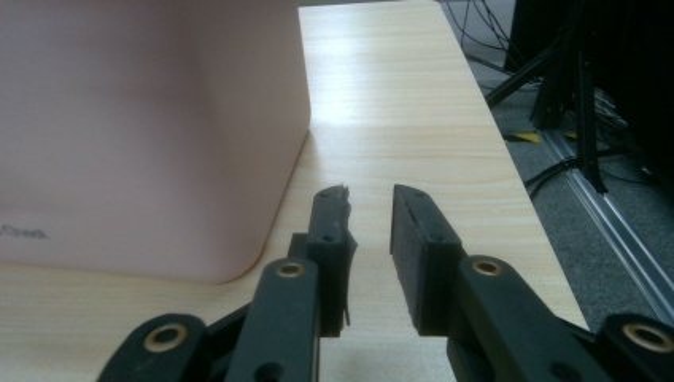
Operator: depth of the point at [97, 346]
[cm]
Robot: 13.8 centimetres
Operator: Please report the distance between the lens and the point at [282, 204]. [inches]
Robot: 7.4 inches
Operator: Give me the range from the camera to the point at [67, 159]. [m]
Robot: 0.096 metres
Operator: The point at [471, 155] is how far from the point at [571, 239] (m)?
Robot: 0.872 metres
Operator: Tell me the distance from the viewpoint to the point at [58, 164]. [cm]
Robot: 9.7 centimetres
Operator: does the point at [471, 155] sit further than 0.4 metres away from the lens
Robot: no
